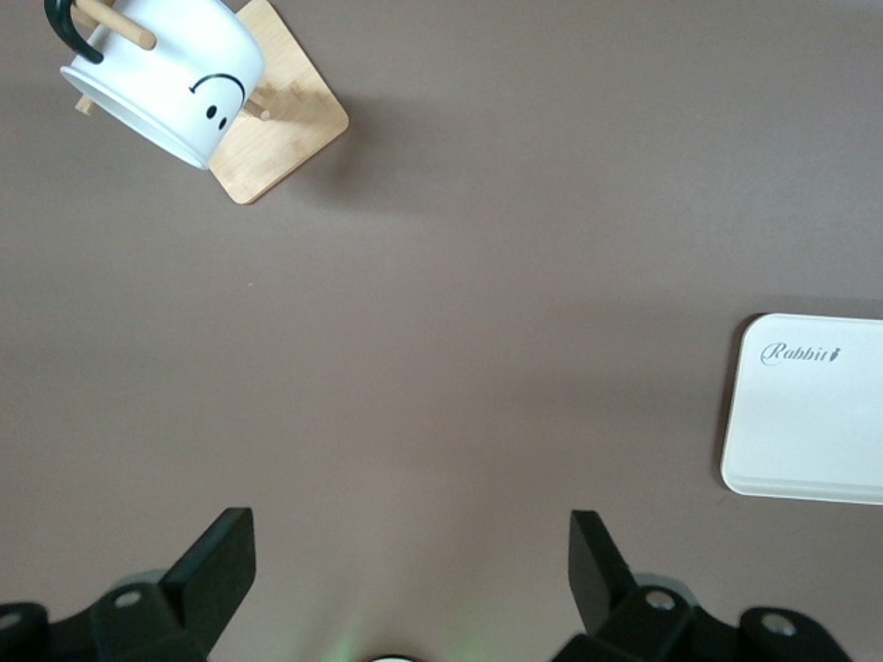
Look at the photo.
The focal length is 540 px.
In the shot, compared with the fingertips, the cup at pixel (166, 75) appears higher.
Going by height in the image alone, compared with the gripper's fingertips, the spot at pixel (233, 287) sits higher.
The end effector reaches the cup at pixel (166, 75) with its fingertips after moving 6.1 inches left, 8.0 inches up and 6.6 inches forward.
